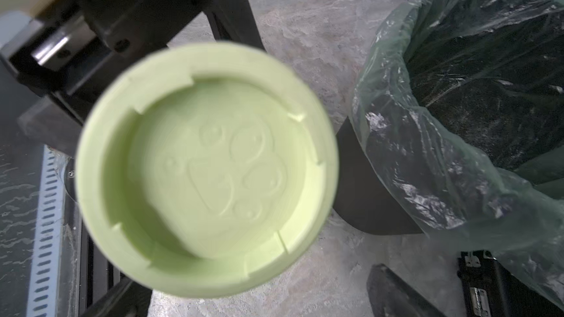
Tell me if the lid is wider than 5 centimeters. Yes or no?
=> Yes.
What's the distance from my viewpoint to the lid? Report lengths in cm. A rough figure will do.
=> 7 centimeters.
